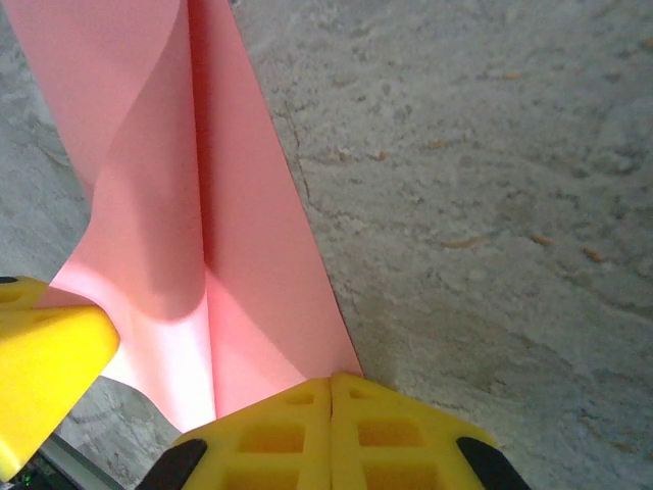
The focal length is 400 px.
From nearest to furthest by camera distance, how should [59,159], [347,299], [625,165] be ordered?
[625,165], [347,299], [59,159]

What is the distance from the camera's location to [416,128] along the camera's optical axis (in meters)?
0.066

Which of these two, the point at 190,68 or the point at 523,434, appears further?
the point at 190,68

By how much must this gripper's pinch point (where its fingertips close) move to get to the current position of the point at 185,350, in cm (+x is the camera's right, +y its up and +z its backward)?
(-4.2, 0.5, -2.1)

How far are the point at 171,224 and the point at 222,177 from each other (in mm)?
18

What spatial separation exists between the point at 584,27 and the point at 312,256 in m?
0.060

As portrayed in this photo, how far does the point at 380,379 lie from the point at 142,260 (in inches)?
2.64

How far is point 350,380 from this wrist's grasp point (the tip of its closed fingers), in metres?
0.010

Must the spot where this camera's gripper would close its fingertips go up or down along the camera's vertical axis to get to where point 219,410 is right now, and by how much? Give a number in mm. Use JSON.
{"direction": "down", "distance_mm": 18}

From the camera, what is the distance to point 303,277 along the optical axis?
3.55 inches

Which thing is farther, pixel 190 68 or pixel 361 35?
pixel 190 68

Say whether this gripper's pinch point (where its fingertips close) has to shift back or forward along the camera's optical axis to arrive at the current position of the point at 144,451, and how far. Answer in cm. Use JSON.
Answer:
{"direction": "forward", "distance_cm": 9.8}

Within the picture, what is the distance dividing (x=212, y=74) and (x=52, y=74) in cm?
9.4

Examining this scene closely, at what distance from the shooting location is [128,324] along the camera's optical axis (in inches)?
4.50

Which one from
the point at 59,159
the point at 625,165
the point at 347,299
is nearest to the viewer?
the point at 625,165

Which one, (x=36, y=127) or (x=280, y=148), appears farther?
(x=36, y=127)

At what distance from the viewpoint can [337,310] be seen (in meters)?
0.088

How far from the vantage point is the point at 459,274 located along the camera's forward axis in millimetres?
68

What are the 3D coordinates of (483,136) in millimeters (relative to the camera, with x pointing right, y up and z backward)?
(24, 17, -60)

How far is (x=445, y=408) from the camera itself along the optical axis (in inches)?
3.05

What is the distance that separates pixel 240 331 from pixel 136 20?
85 mm

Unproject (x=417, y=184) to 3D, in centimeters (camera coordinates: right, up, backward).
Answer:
(1.5, 1.1, -6.9)

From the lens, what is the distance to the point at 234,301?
10.5 centimetres

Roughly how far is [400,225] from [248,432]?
0.045 m

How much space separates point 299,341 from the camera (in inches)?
3.78

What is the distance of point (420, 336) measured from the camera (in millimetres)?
76

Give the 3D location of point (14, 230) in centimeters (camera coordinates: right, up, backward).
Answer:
(-18.1, 0.9, -22.8)
